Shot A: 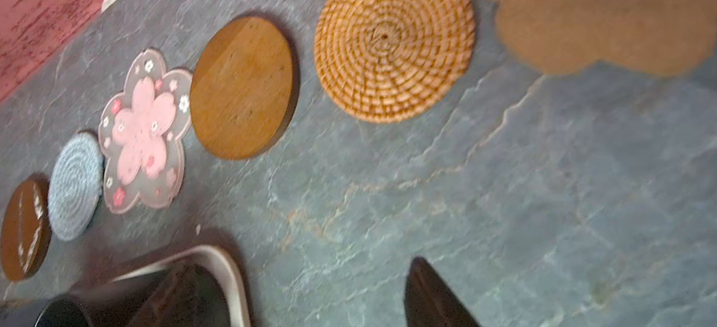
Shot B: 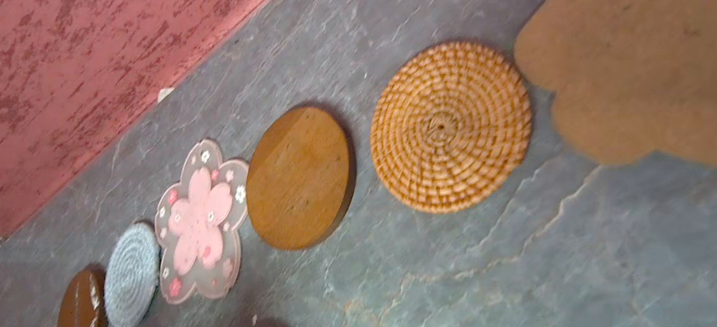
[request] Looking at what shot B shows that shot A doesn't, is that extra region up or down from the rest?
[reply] Up.
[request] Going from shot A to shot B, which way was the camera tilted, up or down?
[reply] Up.
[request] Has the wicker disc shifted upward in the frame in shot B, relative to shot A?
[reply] No.
